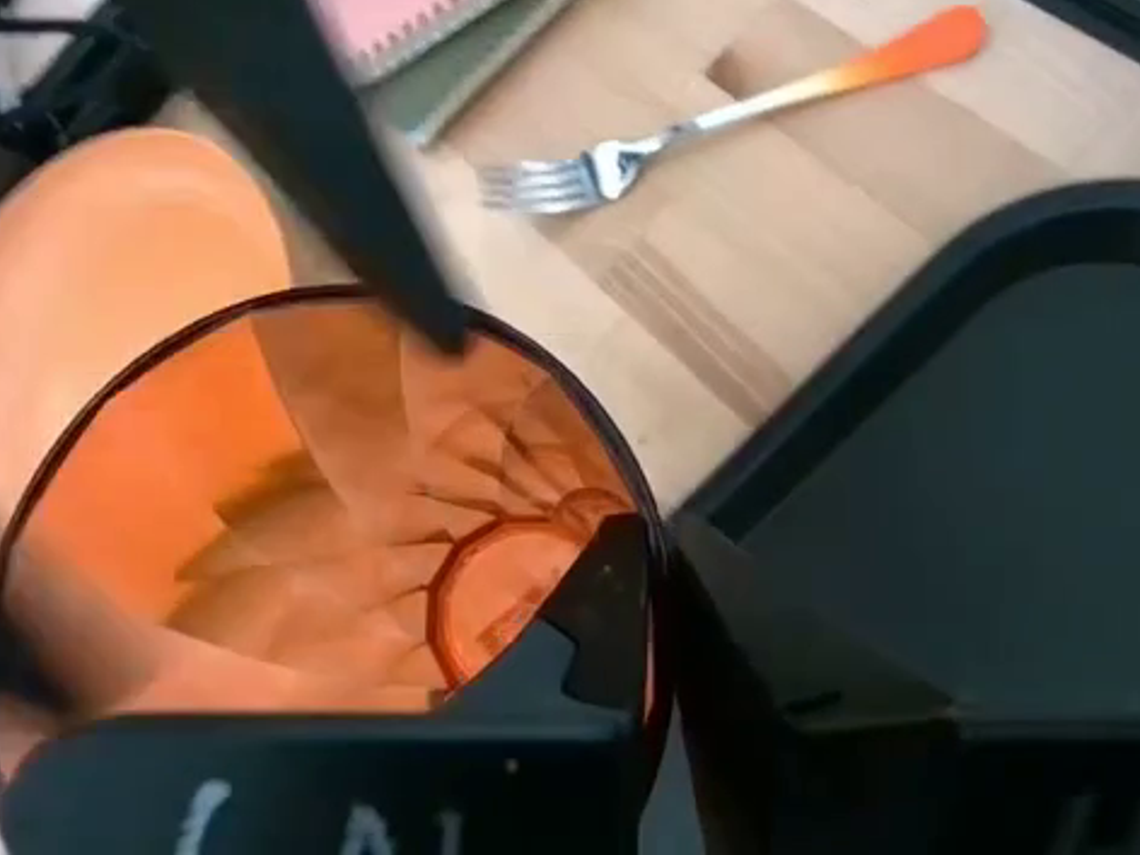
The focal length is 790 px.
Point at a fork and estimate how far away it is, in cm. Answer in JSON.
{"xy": [534, 187], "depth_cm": 34.6}
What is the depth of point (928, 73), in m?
0.294
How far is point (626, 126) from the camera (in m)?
0.336
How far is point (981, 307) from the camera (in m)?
0.267
